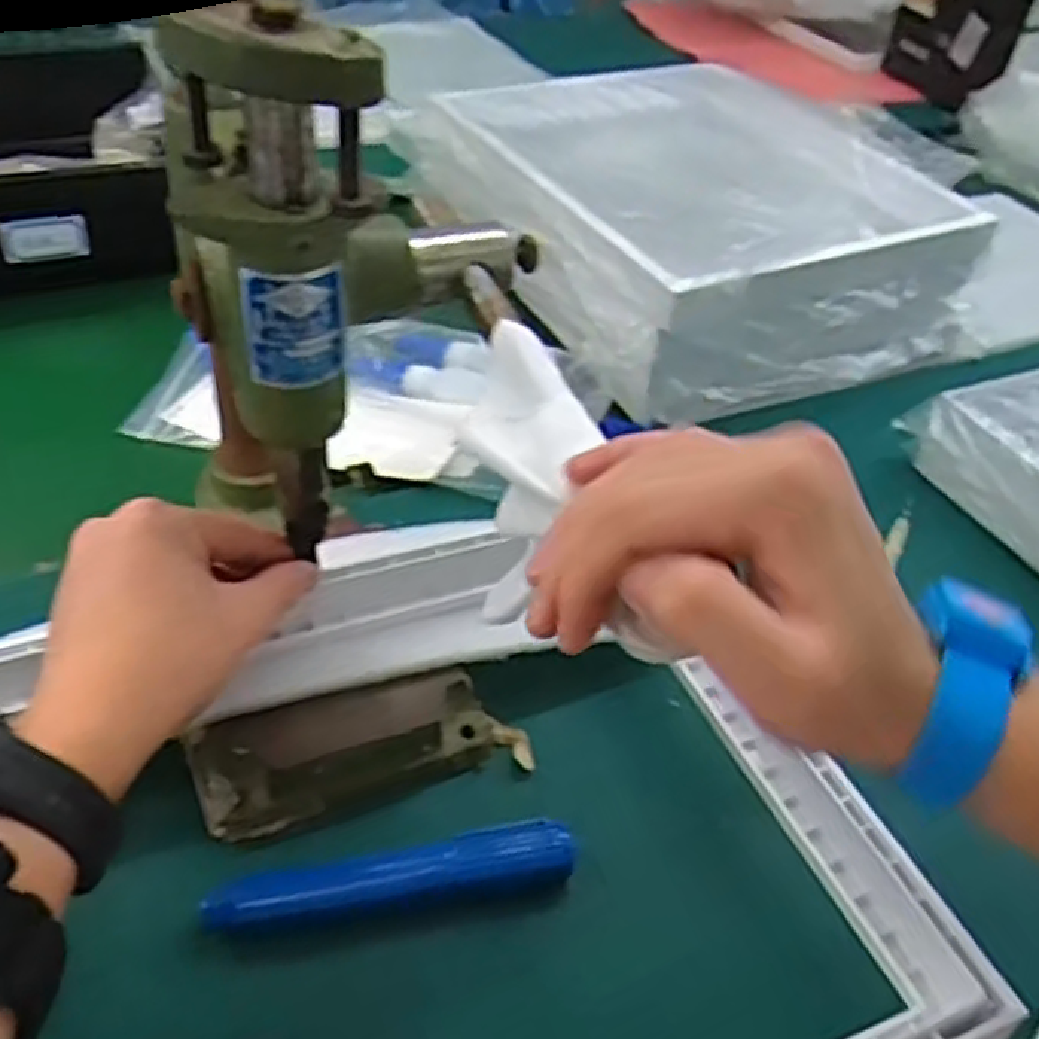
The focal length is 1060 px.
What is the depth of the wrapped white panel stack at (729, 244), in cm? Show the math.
Edge pixels: (398, 123), (992, 232)
Real size across the line of sight ≈ 42.7 cm
Apparent size = √((992 - 398)² + (232 - 123)²) = 604 px
Depth = focal length · real size / apparent size = 1060 · 42.7 / 604 = 74.9 cm
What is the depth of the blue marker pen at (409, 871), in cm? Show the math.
Edge pixels: (198, 913), (576, 850)
Real size across the line of sight ≈ 15.3 cm
Apparent size = √((576 - 198)² + (913 - 850)²) = 383 px
Depth = focal length · real size / apparent size = 1060 · 15.3 / 383 = 42.3 cm
